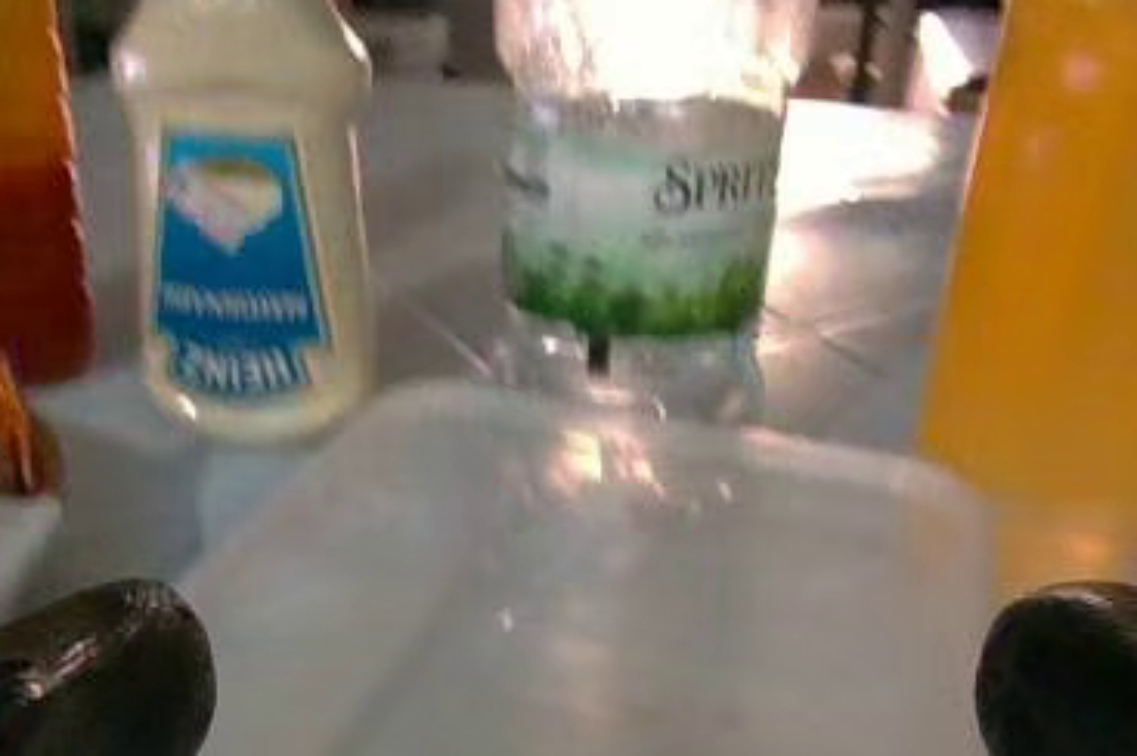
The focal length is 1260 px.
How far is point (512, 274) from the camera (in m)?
0.29
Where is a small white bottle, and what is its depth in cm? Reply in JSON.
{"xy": [240, 69], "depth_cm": 28.4}
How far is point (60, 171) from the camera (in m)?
0.35
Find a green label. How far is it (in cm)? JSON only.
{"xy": [639, 209], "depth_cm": 26.5}
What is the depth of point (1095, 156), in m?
0.23
